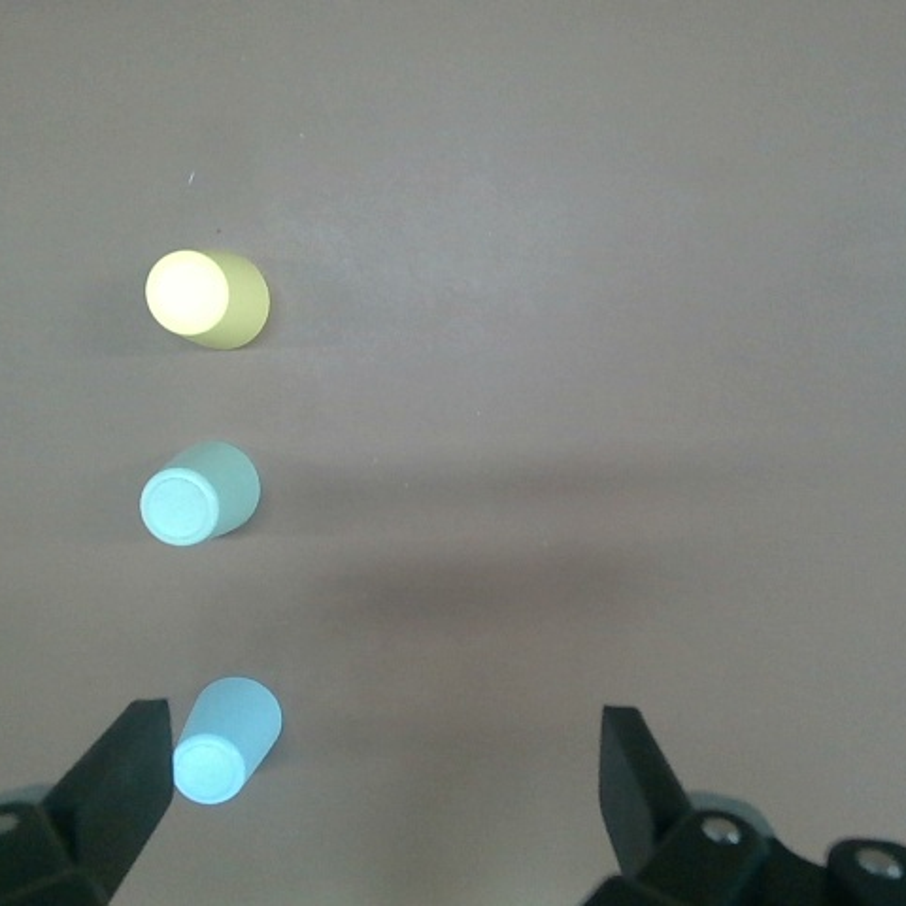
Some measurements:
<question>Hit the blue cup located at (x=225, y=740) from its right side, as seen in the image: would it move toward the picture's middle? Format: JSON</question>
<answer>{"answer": "no"}</answer>
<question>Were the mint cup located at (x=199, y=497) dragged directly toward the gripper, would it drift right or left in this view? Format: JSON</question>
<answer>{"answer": "right"}</answer>
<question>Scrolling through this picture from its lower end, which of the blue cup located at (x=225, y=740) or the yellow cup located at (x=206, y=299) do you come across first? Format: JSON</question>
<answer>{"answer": "the blue cup"}</answer>
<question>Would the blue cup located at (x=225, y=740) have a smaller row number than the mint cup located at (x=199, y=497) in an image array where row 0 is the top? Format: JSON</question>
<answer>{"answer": "no"}</answer>
